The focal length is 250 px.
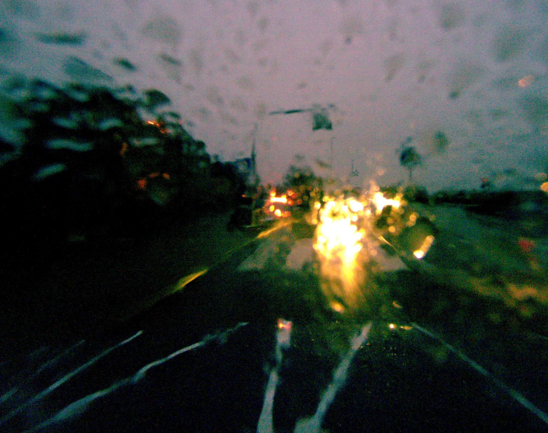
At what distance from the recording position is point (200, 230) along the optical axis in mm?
12338

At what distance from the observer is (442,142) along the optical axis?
869cm

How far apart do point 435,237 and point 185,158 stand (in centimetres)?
2250

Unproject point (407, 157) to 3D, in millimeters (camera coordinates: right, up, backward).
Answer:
(5232, 2313, -9240)

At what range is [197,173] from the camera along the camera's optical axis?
2904 cm

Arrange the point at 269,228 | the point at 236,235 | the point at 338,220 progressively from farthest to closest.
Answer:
the point at 338,220, the point at 269,228, the point at 236,235

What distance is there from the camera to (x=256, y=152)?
11.7 metres

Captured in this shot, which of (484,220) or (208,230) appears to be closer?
(484,220)

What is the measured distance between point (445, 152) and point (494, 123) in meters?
5.62

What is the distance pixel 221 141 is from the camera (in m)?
11.5

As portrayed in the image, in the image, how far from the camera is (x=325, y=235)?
10553 mm

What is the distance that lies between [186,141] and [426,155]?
21.3m

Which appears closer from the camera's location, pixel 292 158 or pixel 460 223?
pixel 460 223

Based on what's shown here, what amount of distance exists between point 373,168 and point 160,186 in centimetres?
2039

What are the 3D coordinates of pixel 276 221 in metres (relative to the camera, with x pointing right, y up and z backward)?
(0.24, -0.30, -16.96)

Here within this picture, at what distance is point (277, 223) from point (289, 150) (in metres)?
4.34

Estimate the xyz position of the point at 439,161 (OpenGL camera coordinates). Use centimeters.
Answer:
(618, 206, -872)

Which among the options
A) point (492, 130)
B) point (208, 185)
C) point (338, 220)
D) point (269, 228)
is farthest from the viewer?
point (208, 185)

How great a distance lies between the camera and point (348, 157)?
41.4 meters

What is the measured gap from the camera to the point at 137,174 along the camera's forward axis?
2293 cm

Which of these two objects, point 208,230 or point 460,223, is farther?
point 208,230

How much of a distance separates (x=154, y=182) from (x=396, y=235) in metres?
21.4

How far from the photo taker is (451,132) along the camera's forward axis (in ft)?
27.1
